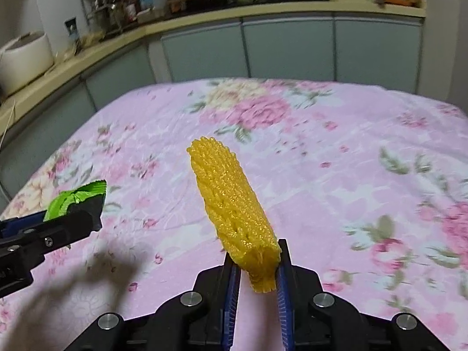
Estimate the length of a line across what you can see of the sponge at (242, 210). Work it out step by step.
Actual span: about 2.3 cm
Edge pixels: (214, 225), (259, 202)
Apparent span = sqrt((259 - 214)^2 + (225 - 202)^2) = 51 px
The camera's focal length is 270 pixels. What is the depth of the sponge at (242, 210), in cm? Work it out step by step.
Depth = focal length * actual span / apparent span = 270 * 2.3 / 51 = 12.2 cm
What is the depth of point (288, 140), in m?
0.303
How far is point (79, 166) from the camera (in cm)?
32.4
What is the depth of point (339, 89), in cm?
37.9
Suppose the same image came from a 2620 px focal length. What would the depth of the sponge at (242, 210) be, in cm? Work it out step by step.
Depth = focal length * actual span / apparent span = 2620 * 2.3 / 51 = 118.2 cm
